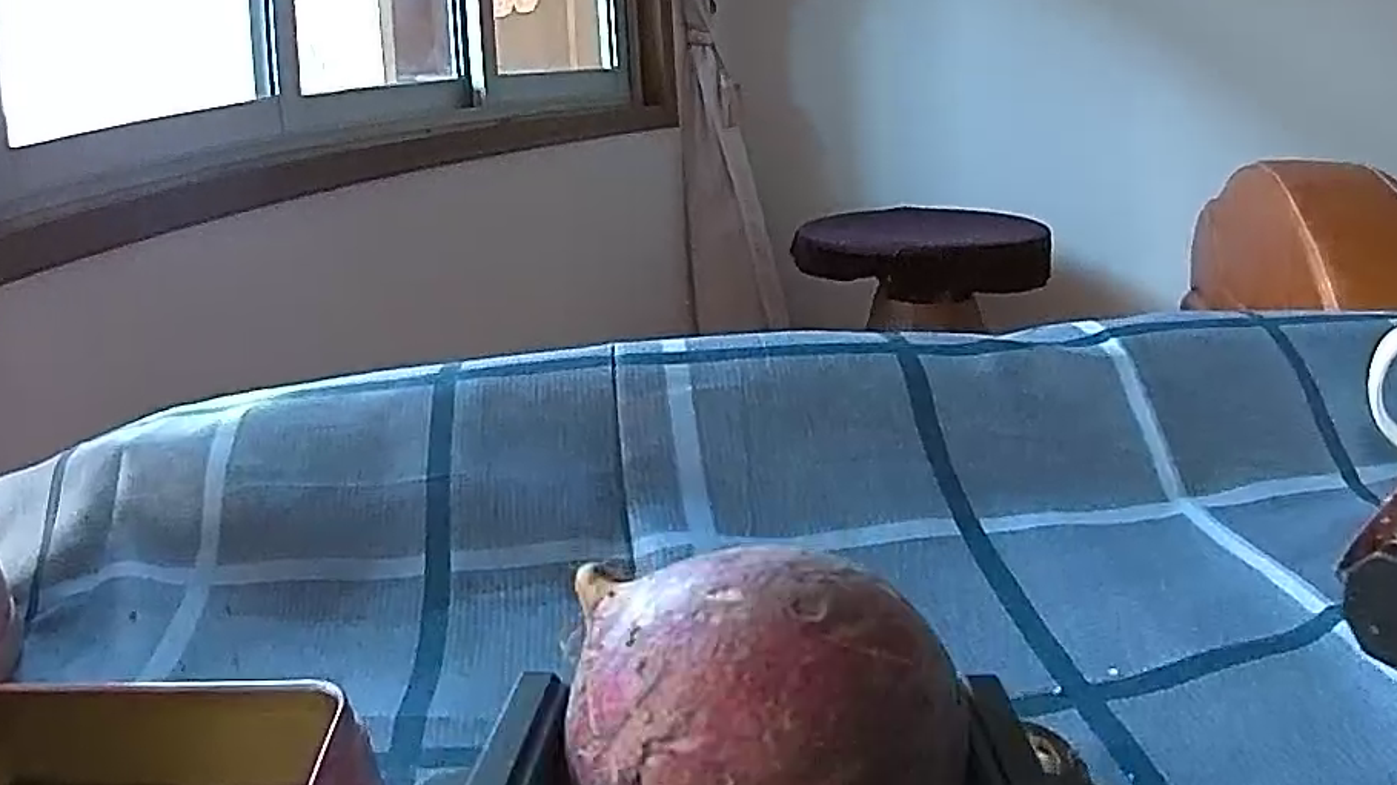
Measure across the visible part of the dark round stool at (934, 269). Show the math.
True span ≈ 58.8 cm
Opposite edges: (796, 266), (1049, 273)
Apparent span = sqrt((1049 - 796)^2 + (273 - 266)^2) = 253 px
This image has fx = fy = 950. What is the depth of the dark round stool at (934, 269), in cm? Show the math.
Distance = focal length * true span / apparent span = 950 * 58.8 / 253 = 220.8 cm
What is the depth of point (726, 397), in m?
0.404
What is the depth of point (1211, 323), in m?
0.441
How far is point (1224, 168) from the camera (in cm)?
221.0
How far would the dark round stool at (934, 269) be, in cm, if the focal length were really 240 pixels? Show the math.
Distance = focal length * true span / apparent span = 240 * 58.8 / 253 = 55.8 cm
